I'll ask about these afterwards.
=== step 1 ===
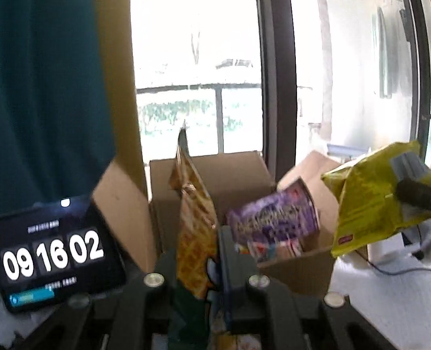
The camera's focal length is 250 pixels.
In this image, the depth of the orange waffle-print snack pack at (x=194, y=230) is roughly 99 millimeters.
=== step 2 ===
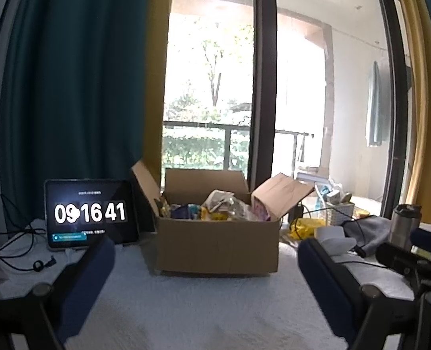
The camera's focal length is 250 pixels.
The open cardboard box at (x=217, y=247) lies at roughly 499 millimeters from the camera.
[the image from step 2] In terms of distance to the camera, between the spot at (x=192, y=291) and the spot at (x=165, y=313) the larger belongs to the spot at (x=192, y=291).
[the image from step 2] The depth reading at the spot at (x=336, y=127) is 1016 millimeters.
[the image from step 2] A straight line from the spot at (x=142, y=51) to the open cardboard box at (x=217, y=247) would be 505 millimeters long.
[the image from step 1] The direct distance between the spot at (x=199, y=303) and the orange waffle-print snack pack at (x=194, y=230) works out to 31 millimeters.
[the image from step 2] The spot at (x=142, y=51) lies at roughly 545 millimeters from the camera.
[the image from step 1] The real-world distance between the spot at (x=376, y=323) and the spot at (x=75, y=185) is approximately 567 millimeters.
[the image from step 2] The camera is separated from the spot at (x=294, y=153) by 985 millimeters.
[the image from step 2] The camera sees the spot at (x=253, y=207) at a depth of 701 millimeters.
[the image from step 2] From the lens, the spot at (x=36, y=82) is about 494 millimeters away.
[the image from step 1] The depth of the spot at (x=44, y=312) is 291 millimeters.
